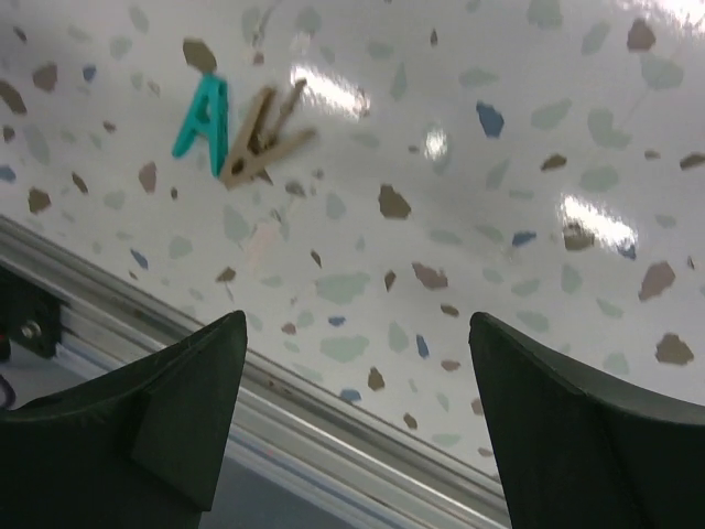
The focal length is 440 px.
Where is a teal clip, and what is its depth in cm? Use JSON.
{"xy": [206, 116], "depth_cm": 21.6}
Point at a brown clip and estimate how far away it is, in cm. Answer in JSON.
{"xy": [256, 149], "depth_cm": 21.4}
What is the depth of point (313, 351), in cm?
27.9
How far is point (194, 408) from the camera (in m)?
0.102
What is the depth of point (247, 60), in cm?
20.0
